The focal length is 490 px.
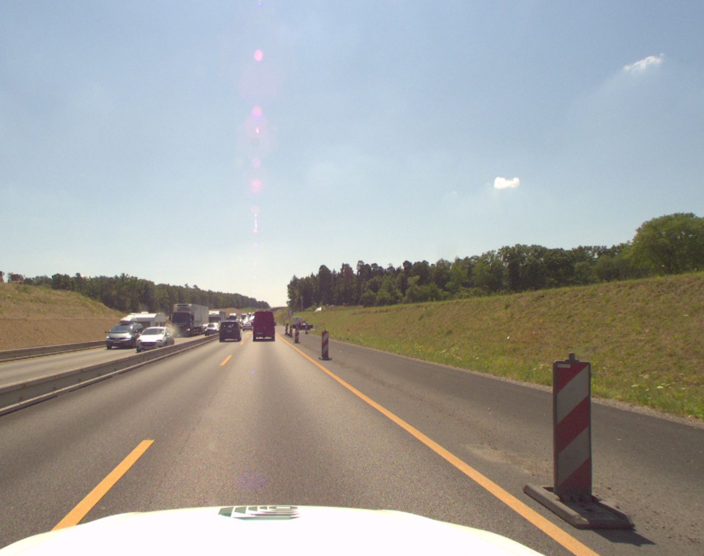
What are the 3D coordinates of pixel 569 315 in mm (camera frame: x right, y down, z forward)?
(8222, 1567, 21453)

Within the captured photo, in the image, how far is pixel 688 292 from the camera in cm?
1766

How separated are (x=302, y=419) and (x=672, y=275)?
54.7 ft

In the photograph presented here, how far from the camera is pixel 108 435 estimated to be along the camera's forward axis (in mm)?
6053

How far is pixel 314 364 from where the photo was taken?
59.7ft

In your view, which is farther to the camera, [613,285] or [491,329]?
[491,329]

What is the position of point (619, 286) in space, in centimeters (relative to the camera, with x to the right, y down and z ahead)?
(979, 46, 2117)

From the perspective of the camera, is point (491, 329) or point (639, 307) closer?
point (639, 307)

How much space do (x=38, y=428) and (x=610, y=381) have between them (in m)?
13.8

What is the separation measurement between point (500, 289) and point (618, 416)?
27.3m

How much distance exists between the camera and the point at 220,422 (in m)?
7.21

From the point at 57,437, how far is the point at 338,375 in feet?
30.3

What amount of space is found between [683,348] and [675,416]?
20.6 ft

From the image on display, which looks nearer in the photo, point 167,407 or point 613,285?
point 167,407

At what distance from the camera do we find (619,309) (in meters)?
19.3

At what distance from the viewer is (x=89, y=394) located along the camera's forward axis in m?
9.96

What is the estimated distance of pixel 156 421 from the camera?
23.4 feet

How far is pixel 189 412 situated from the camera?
26.2 feet

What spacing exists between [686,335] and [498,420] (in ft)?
31.2

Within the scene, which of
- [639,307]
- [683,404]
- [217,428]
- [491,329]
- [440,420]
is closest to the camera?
[217,428]

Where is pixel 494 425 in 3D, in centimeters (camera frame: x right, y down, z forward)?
(198, 217, 756)

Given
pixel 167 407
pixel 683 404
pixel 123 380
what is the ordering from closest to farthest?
pixel 167 407
pixel 683 404
pixel 123 380

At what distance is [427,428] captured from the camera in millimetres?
7298
